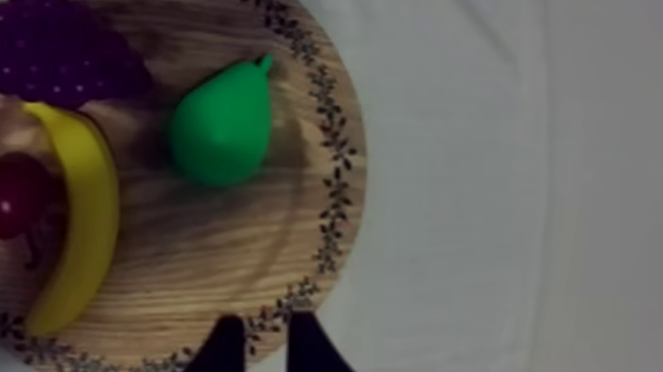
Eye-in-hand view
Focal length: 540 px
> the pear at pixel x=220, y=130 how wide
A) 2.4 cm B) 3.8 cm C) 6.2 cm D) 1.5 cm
C)
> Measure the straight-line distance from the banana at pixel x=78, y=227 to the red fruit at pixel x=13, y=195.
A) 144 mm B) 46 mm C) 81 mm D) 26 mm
B)
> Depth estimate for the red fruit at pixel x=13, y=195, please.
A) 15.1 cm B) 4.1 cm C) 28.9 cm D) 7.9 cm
C)
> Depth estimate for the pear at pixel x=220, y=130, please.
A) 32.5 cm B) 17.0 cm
A)
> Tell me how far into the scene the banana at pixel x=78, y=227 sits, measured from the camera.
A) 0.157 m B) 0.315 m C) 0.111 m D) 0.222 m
B)
